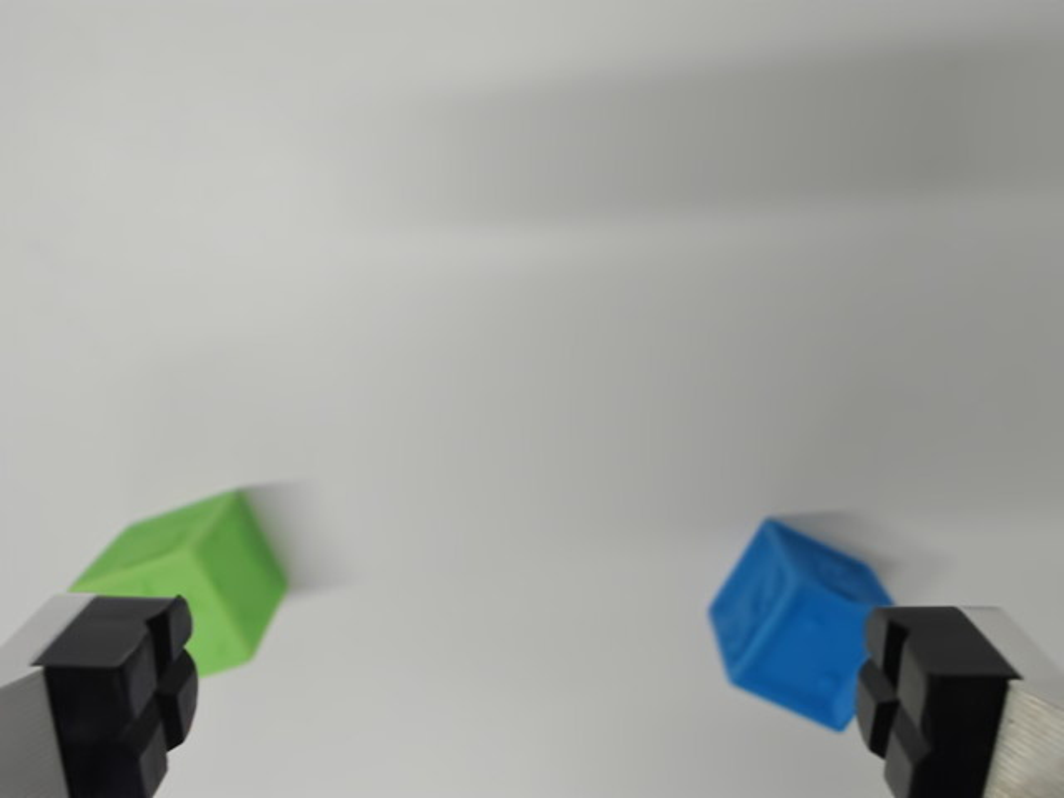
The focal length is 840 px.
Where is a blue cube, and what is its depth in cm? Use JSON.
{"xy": [788, 614], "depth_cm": 33.8}
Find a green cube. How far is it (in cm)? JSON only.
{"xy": [205, 552], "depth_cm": 33.4}
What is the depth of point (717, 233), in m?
0.34
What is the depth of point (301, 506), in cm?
37.9
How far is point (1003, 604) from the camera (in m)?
0.40
